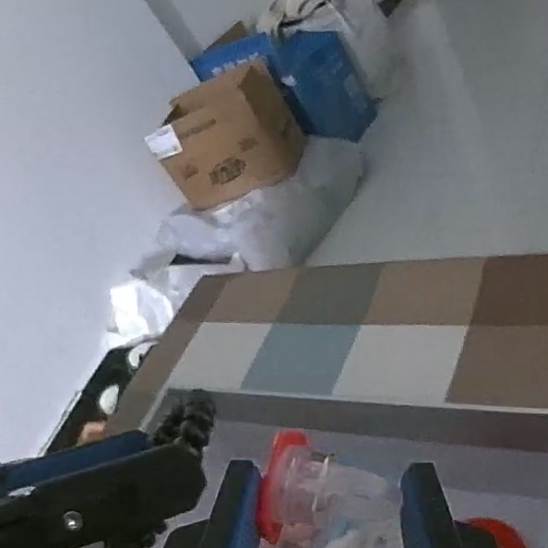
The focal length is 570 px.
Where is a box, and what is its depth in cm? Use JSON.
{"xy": [228, 137], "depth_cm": 108.6}
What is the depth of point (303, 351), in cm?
32.3
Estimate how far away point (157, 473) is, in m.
0.139
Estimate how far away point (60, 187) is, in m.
1.029
